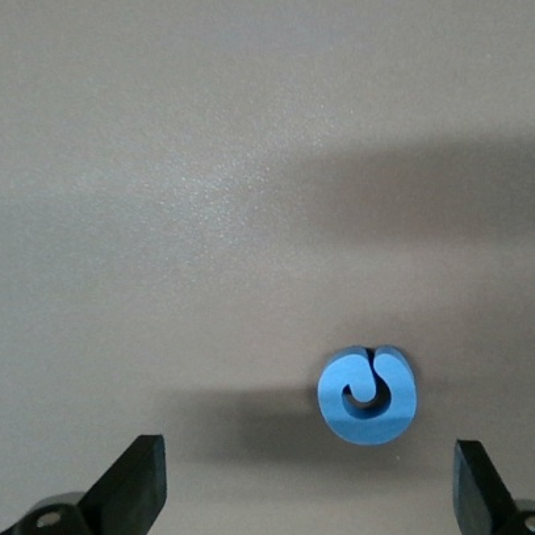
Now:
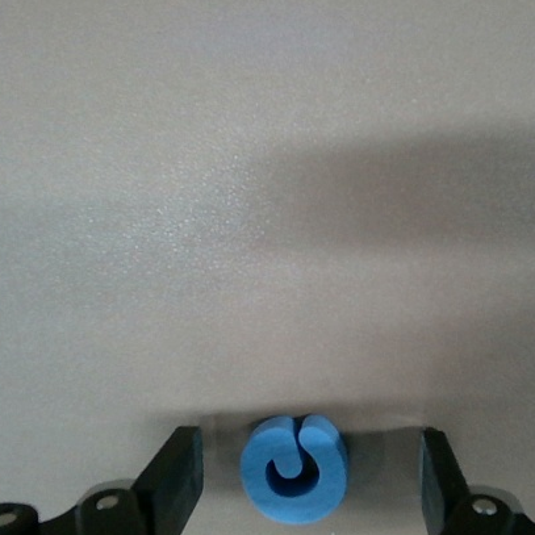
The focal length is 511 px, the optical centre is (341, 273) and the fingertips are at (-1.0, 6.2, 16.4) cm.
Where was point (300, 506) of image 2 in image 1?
[372, 428]
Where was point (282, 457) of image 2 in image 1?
[357, 381]
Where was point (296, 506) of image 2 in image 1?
[369, 428]
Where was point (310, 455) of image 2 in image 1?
[383, 380]
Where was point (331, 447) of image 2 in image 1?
[403, 372]
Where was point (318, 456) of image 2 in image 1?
[391, 381]
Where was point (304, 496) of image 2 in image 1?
[376, 418]
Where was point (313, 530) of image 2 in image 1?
[380, 456]
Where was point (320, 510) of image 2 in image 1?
[390, 432]
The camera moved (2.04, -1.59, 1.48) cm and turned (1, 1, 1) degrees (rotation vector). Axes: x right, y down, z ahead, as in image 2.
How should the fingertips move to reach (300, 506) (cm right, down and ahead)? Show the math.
In image 1: (372, 428)
Lens distortion: small
With the camera's turn undone = (372, 428) rotated by (-1, -1, -1) degrees = (366, 437)
Disparity in y = 437 - 506 = -69 px
Pixels from centre = 437 - 273 = 164 px
Depth = (focal length × move down - pixels from centre × move ahead) / disparity = (511 × (-1.59) - 164 × 1.48) / (-69) = (-812.49 - 242.72) / (-69) = -1055.21 / (-69) = 15.3 cm
Right of the camera = (x - centre x) × depth / focal length = (300 - 341) × 15.3 / 511 = -1.2 cm
Down from the camera = (y - centre y) × depth / focal length = (506 - 273) × 15.3 / 511 = 7.0 cm
Offset = (right, down, depth) - fingertips = (-1.2, 7.0, 15.3) - (-1.0, 6.2, 16.4) = (-0.2, 0.8, -1.1) cm
Is that point where the fingertips would close? yes
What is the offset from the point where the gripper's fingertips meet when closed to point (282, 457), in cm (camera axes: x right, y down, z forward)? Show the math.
In image 1: (357, 381)
Lens distortion: small
With the camera's turn undone = (357, 381) rotated by (-1, -1, -1) degrees = (350, 390)
Disparity in x = 350 - 282 = 68 px
Pixels from centre = 350 - 341 = 9 px
Depth = (focal length × move right - pixels from centre × move ahead) / disparity = (511 × 2.04 - 9 × 1.48) / 68 = (1042.44 - 13.32) / 68 = 1029.12 / 68 = 15.1 cm
Right of the camera = (x - centre x) × depth / focal length = (282 - 341) × 15.1 / 511 = -1.7 cm
Down from the camera = (y - centre y) × depth / focal length = (457 - 273) × 15.1 / 511 = 5.4 cm
Offset = (right, down, depth) - fingertips = (-1.7, 5.4, 15.1) - (-1.0, 6.2, 16.4) = (-0.7, -0.8, -1.3) cm
Is that point where the fingertips would close? yes
